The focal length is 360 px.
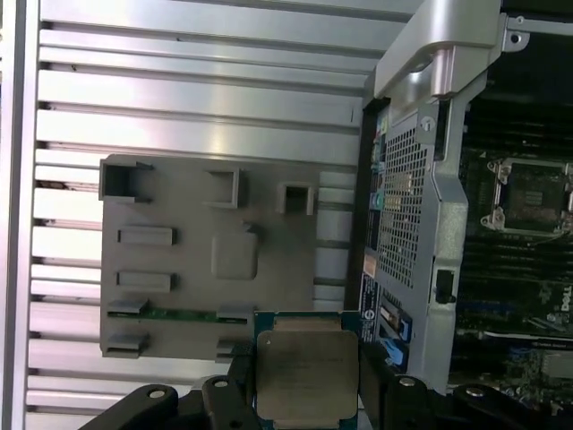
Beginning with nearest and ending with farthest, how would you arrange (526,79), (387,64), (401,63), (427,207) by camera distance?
(427,207) < (401,63) < (387,64) < (526,79)

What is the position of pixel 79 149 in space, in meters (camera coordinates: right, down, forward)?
(-0.209, -0.071, 0.354)

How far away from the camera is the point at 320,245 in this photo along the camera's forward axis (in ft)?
1.206

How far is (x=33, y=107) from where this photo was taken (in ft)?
1.146

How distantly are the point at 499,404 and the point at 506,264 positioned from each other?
0.313m

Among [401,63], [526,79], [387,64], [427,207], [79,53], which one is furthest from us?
[79,53]

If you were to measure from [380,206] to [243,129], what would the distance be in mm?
156

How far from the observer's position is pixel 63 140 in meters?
0.353

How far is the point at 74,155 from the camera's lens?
35.5cm

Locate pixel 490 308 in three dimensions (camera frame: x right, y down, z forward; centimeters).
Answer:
(20.5, 9.0, 35.2)

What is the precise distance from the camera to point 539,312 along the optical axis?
36.6 cm

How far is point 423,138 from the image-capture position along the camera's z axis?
0.213 m

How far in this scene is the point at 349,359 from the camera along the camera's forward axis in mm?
144

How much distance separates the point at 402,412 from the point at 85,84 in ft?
1.291

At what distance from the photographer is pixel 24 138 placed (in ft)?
1.152

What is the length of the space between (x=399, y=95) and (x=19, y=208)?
0.380 meters

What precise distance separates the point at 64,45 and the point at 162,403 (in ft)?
1.270

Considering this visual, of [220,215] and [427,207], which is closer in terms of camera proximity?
[427,207]

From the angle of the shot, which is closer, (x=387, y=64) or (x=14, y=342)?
(x=387, y=64)

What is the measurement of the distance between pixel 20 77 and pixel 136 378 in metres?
0.327

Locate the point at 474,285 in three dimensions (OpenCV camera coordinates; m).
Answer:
(0.193, 0.068, 0.361)

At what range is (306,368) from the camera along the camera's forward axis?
143mm
